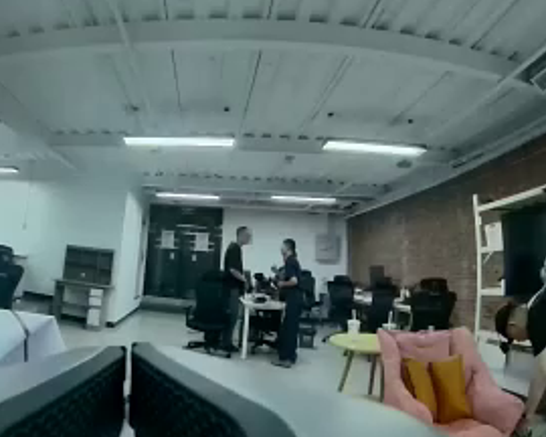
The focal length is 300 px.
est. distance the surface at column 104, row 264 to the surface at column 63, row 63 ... 3.50 m
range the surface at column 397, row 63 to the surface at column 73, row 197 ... 4.93 m
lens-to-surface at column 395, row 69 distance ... 2.84 m
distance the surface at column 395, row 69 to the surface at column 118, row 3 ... 2.46 m
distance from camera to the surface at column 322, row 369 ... 4.07 m
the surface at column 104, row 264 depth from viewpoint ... 4.53 m
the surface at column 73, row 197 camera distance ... 4.44 m
